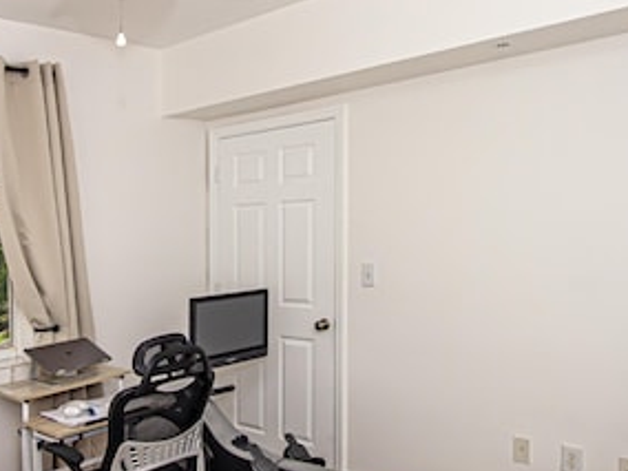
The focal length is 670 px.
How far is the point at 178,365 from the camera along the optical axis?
2489 millimetres

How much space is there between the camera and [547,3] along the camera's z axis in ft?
8.69

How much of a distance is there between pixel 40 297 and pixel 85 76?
1302 millimetres

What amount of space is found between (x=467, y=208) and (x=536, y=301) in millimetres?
506

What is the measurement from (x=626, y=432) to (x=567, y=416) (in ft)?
0.71

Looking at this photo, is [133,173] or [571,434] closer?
[571,434]

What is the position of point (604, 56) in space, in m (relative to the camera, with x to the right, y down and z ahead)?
(1.13, -0.73, 2.97)

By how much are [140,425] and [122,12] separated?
6.64 ft

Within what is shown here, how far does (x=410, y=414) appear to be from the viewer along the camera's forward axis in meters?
3.53

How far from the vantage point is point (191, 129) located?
4.25 metres

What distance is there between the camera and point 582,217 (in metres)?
3.05

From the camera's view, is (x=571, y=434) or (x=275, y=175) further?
(x=275, y=175)

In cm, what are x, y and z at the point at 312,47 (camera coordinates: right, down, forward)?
(-2, -92, 330)

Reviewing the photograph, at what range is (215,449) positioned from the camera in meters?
3.17

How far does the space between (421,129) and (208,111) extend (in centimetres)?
129

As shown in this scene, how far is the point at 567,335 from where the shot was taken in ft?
10.2

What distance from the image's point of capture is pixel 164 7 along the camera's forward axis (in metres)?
3.24

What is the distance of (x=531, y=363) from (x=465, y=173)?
2.94 ft

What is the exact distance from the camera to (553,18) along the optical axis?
264 cm

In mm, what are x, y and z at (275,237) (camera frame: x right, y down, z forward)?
(-250, 11, 4001)
